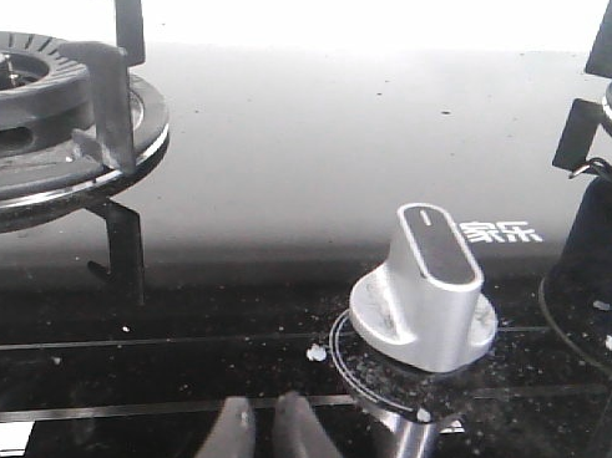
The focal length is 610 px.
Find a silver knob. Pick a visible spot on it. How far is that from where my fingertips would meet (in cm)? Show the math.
Where the fingertips would meet: at (264, 441), depth: about 11.6 cm
Silver knob: at (421, 310), depth: about 16.4 cm
Forward = object depth - fingertip depth = 16.4 - 11.6 = 4.8 cm
Right of the fingertips: about 4.2 cm
Down from the fingertips: about -2.2 cm
Total distance = sqrt(forward^2 + right^2 + down^2) = sqrt(4.8^2 + 4.2^2 + (-2.2)^2) = 6.7 cm
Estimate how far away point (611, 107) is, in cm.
37.1
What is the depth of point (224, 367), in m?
0.188
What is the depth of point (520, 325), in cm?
20.9
